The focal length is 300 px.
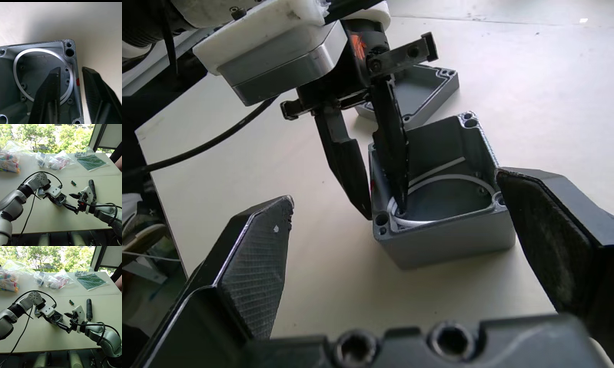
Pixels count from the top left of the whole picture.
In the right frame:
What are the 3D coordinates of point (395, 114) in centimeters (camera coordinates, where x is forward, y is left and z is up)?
(16.9, -1.5, 3.9)

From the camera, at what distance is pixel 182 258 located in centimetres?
28.8

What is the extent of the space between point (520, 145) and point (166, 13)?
0.266m

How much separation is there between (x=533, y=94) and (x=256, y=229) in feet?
0.828

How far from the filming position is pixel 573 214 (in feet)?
0.213

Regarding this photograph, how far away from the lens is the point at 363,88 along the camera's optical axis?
0.508 ft

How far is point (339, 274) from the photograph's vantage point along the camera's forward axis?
0.698 ft

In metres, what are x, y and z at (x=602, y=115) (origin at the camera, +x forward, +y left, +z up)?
(0.208, -0.164, 0.047)

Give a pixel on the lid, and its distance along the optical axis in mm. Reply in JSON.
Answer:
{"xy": [418, 92], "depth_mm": 299}

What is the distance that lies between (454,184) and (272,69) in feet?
0.498

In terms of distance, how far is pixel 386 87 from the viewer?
0.162 m

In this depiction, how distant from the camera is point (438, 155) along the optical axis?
219 mm

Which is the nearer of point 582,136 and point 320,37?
point 320,37

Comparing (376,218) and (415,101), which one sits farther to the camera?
(415,101)

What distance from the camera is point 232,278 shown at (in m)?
0.065

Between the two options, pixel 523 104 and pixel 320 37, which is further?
pixel 523 104

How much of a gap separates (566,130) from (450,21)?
0.740 feet

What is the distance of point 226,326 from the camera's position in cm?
6.4

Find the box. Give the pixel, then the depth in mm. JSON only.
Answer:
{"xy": [441, 203], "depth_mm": 210}
